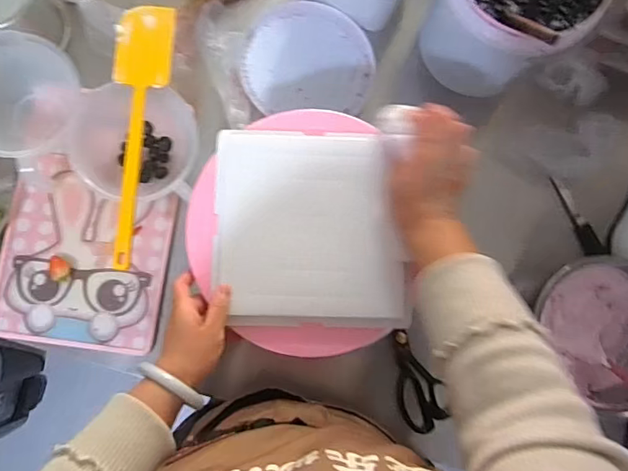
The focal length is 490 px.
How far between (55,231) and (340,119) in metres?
0.417

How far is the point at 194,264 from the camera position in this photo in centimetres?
57.2

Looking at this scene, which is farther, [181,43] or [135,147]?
[181,43]

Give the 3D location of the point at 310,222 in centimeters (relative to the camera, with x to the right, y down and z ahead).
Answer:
(-0.4, -1.5, 57.2)

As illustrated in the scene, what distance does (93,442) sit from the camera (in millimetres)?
431

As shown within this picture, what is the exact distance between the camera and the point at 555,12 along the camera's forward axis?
602 mm

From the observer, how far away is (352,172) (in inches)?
22.04

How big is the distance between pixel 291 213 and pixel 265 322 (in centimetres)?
13.0

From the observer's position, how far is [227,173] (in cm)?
57.0

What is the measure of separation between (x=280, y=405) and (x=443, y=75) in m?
0.517

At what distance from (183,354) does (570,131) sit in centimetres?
61.1

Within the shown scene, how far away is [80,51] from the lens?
2.395ft

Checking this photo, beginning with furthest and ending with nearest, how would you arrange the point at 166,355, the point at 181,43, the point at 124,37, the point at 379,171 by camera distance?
the point at 181,43 > the point at 124,37 > the point at 379,171 > the point at 166,355

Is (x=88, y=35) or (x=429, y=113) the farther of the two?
(x=88, y=35)

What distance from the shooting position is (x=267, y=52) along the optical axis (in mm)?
720

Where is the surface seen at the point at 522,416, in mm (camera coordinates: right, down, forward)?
(159, 138, 377)

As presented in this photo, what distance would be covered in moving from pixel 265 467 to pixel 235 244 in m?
0.275

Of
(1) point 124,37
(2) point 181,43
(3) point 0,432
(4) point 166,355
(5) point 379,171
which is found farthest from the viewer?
(3) point 0,432

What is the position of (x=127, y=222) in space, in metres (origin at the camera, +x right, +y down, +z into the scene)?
(-0.221, -0.016, 0.580)

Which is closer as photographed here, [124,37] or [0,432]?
[124,37]

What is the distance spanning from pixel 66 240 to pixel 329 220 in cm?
37.4

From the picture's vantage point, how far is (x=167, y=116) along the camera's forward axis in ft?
2.230

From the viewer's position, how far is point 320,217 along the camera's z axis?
0.571 metres
